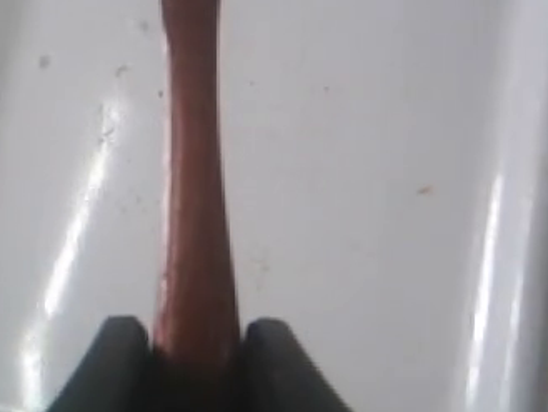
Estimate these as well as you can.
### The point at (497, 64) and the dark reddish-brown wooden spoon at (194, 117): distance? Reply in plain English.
The real-world distance between the point at (497, 64) and the dark reddish-brown wooden spoon at (194, 117) is approximately 6.2 inches.

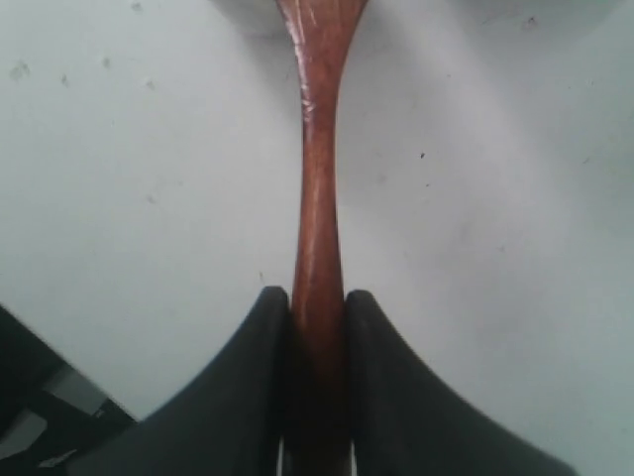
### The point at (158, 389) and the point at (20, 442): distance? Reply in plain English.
The real-world distance between the point at (158, 389) and the point at (20, 442) is approximately 2.7 inches.

